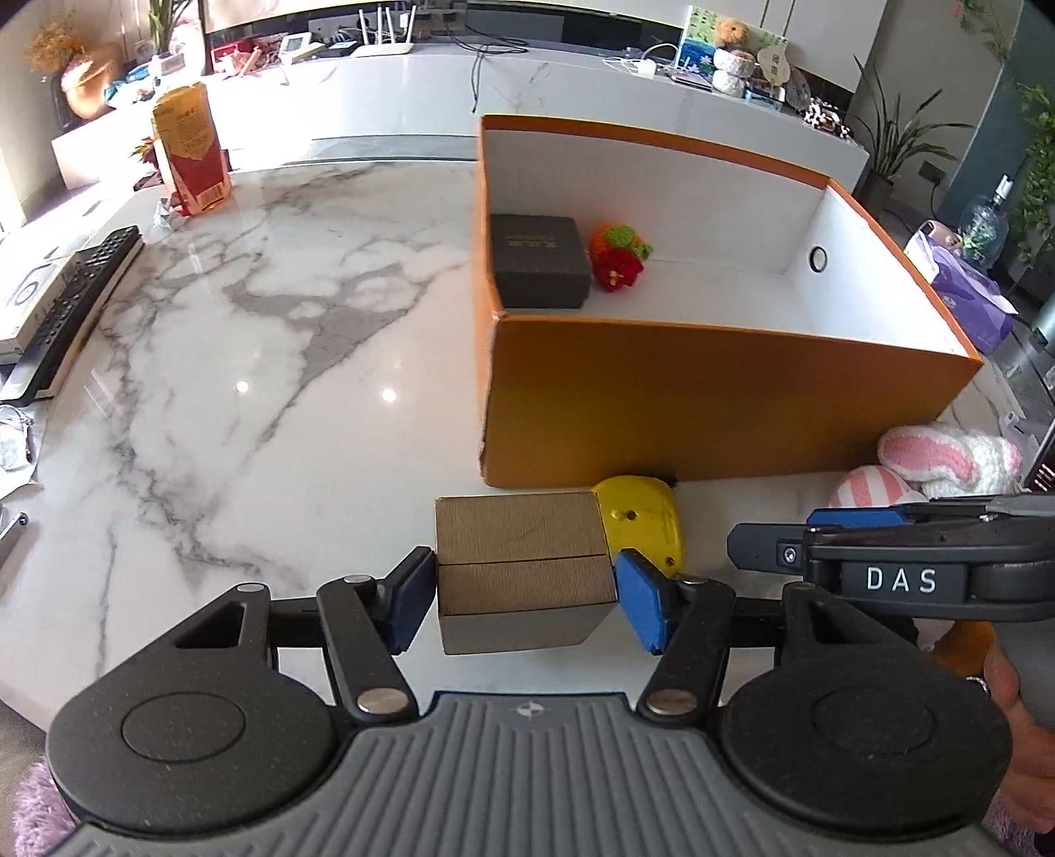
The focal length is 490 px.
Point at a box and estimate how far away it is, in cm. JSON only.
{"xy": [525, 566], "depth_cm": 13.2}
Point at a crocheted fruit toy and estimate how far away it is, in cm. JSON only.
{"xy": [617, 248], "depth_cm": 29.6}
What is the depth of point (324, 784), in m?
0.043
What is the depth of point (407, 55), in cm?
105.9
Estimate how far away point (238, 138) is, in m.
1.206
